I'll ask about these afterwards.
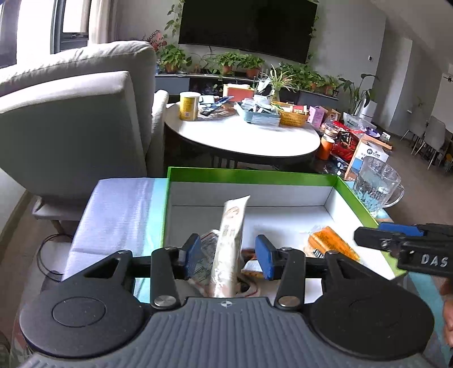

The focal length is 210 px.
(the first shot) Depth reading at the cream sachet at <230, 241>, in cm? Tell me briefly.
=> I'd estimate 14.2 cm.
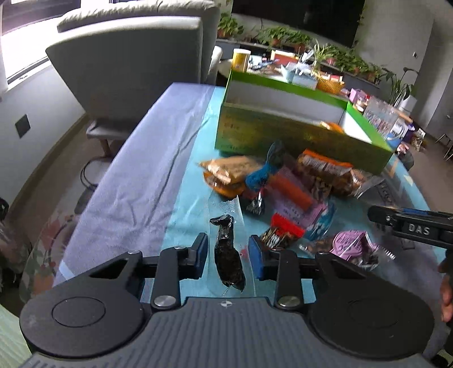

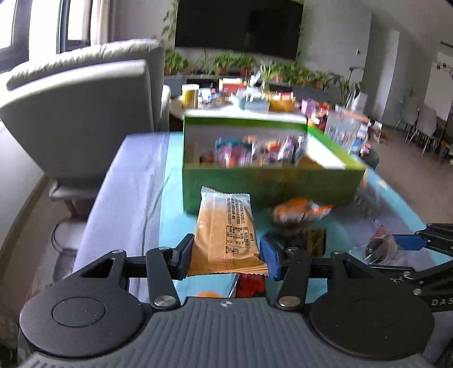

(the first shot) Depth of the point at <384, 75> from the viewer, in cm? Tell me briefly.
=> 265.7 cm.
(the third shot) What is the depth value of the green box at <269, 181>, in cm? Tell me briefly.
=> Looks like 26.4 cm.
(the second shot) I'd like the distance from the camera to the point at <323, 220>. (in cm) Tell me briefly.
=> The point at <323, 220> sits about 21.6 cm away.
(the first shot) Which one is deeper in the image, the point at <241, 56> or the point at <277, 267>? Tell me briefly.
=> Probably the point at <241, 56>.
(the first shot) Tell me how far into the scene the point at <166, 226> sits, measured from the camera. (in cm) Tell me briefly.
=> It's roughly 21.8 cm from the lens.
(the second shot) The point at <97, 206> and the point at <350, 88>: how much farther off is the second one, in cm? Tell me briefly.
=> The point at <350, 88> is farther by 202.0 cm.
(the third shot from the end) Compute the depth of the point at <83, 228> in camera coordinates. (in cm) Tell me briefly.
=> The depth is 25.0 cm.
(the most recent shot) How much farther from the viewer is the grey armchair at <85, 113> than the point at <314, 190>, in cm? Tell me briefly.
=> That's about 20.9 cm.
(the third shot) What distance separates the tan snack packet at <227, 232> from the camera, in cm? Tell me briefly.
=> Somewhere near 15.4 cm.
